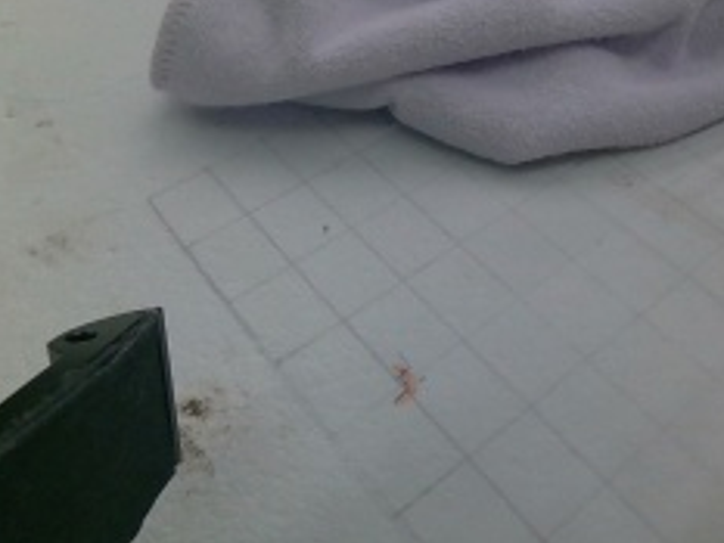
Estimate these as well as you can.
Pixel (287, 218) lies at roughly 0.194 m from the camera.
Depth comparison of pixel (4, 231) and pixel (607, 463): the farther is pixel (4, 231).
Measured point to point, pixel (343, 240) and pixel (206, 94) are 0.064 m apart.
